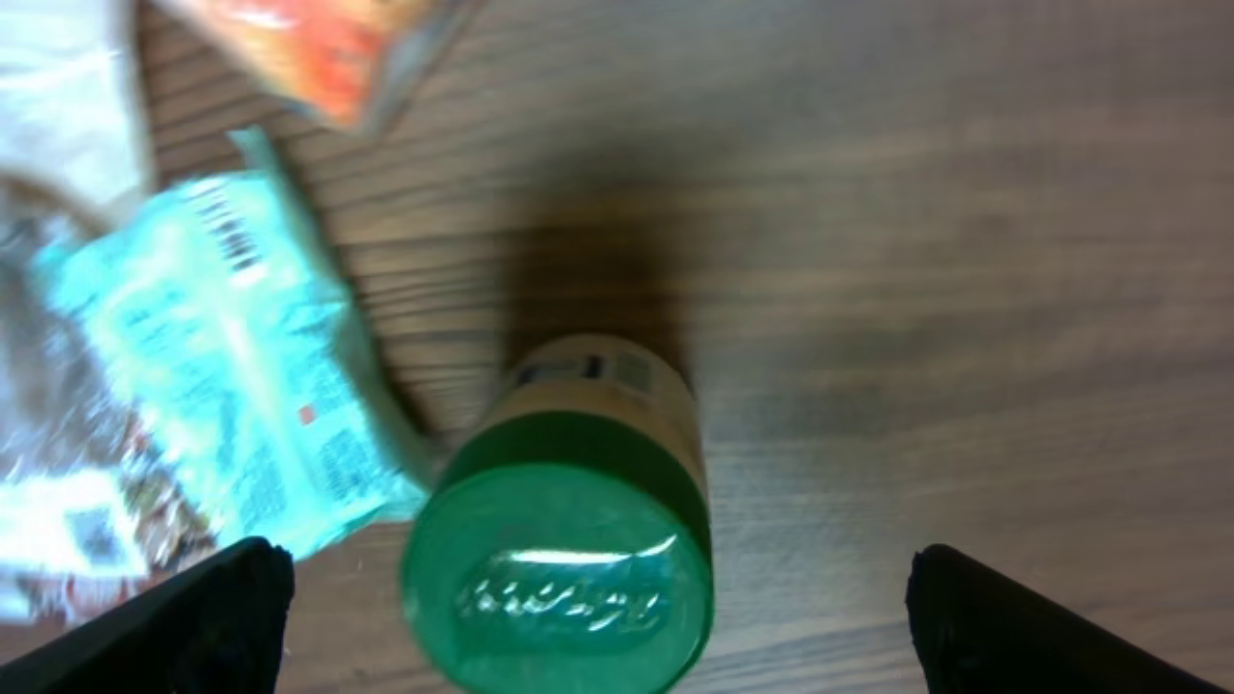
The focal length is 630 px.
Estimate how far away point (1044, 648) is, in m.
0.066
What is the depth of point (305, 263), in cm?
17.9
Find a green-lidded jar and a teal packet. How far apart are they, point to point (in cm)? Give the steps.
Green-lidded jar: pixel (560, 604), depth ≈ 12.4 cm
Teal packet: pixel (203, 295), depth ≈ 18.0 cm
Gap in the image plane ≈ 12.7 cm
Depth gap = 18.0 - 12.4 = 5.6 cm
Total distance = √(gap in the image plane² + depth gap²) = √(12.7² + 5.6²) = 13.9 cm
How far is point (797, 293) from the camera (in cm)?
18.8
